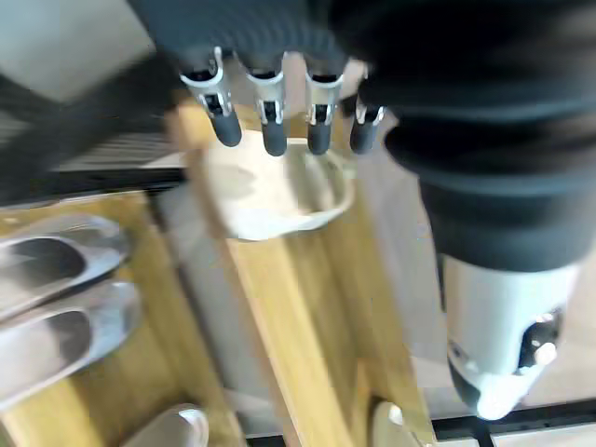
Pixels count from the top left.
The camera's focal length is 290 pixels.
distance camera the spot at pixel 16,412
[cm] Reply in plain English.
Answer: Relative to the camera, the spot at pixel 16,412 sits at a depth of 33.4cm.
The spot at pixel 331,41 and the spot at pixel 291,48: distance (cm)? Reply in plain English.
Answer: The direct distance between the spot at pixel 331,41 and the spot at pixel 291,48 works out to 1.1cm.
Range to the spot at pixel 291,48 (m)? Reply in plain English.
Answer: From the viewpoint of this photo, the spot at pixel 291,48 is 0.070m away.
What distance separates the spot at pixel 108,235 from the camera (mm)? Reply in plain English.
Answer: In this image, the depth of the spot at pixel 108,235 is roughly 452mm.
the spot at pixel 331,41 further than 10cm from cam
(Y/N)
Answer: N.
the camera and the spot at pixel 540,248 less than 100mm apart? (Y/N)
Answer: Y.
